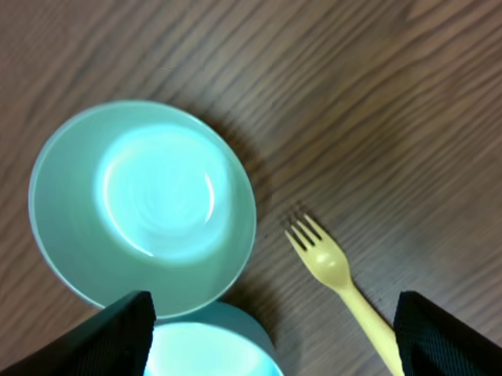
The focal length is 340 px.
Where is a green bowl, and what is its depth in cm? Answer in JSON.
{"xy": [142, 203], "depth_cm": 22.2}
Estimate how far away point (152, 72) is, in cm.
20.6
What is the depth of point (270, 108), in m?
0.210
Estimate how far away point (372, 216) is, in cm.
22.4
